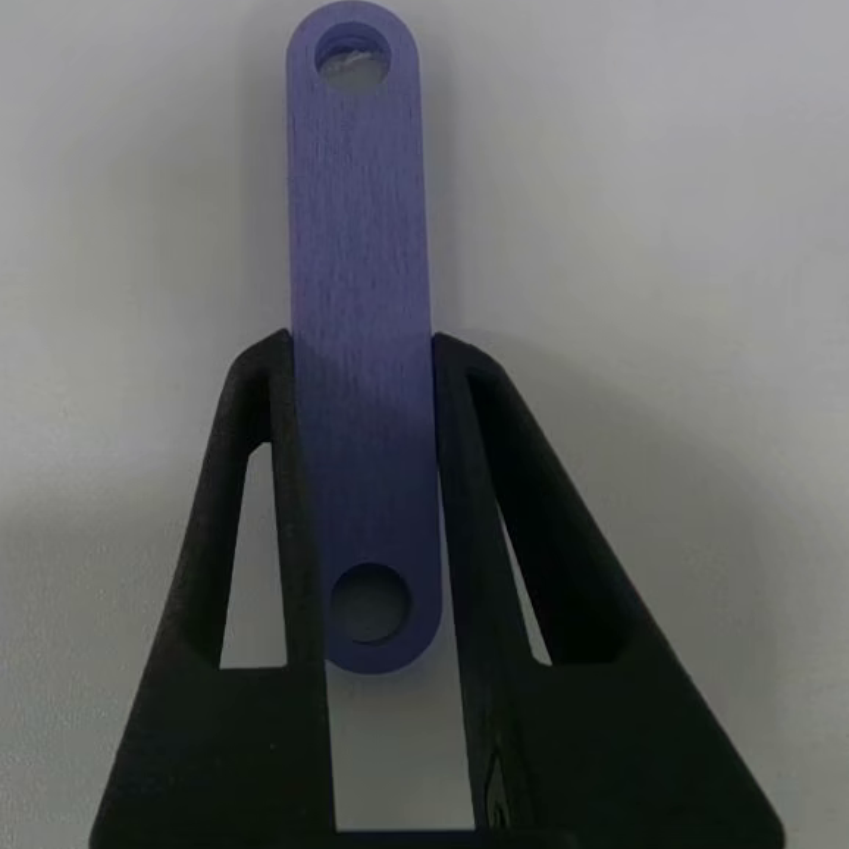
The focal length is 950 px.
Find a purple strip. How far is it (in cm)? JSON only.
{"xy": [354, 128], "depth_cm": 11.6}
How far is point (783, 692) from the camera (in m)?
0.12
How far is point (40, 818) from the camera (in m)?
0.12
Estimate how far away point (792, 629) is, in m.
0.12
